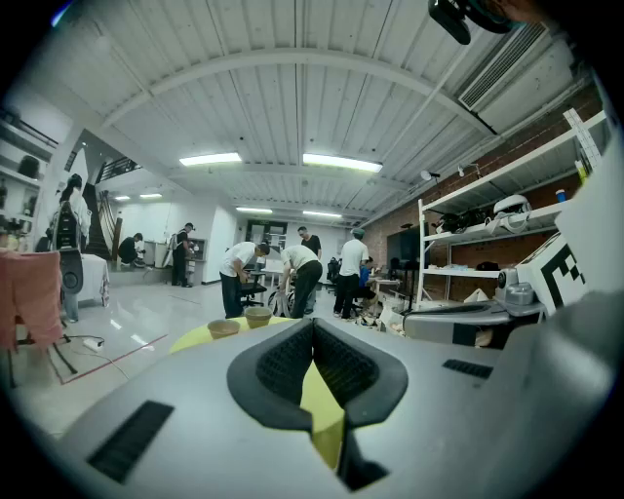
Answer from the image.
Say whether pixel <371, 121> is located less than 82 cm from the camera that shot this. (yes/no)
no
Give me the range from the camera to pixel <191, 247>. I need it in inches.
roughly 142.1 in
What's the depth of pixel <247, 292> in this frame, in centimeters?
roughly 240.1 cm
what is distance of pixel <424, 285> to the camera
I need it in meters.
roughly 2.466 m
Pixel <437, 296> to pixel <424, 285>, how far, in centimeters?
roughly 38.4 cm
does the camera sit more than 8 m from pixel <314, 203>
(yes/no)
no
